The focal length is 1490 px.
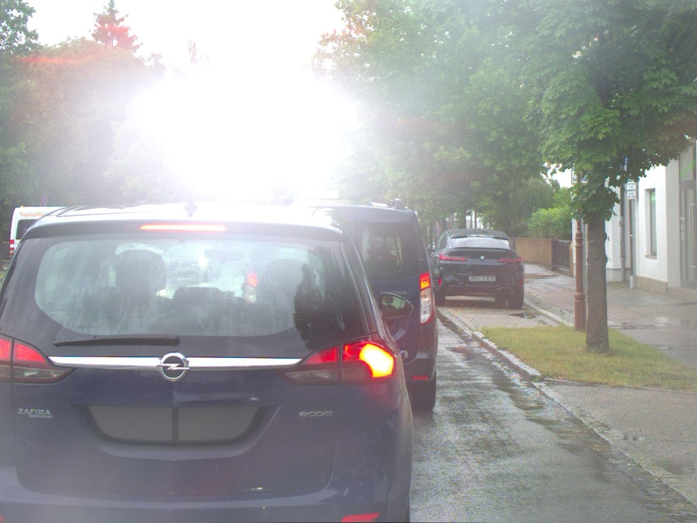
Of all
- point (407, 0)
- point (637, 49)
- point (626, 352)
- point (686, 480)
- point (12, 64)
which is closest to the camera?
point (686, 480)

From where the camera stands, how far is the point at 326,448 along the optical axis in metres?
5.40

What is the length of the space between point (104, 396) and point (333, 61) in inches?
1524

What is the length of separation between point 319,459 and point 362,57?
41.7 meters

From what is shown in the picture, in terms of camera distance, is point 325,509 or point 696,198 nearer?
point 325,509

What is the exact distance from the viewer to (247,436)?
5.27m

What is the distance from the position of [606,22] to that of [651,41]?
10.2ft

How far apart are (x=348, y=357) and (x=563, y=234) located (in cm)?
5815

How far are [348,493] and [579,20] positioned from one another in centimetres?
1141

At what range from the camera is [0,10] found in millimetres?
46273

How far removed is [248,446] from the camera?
17.7 ft

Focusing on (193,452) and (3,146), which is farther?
(3,146)

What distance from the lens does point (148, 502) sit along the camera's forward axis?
532cm

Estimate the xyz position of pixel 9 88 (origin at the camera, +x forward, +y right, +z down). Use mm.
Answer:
(45869, -10404, -5281)

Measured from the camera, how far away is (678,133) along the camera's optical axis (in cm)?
1633

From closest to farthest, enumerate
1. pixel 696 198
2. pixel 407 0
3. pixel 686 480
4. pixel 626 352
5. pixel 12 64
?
pixel 686 480, pixel 626 352, pixel 696 198, pixel 407 0, pixel 12 64

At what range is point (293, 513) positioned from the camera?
5.37 meters

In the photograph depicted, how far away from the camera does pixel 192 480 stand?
532 cm

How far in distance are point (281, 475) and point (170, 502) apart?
404 mm

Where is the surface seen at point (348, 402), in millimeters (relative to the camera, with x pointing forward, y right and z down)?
(5446, 1, 509)

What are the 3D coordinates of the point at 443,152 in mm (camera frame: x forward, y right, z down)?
(42111, 2689, -3057)

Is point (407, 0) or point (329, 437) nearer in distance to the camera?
point (329, 437)

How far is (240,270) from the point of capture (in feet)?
17.8
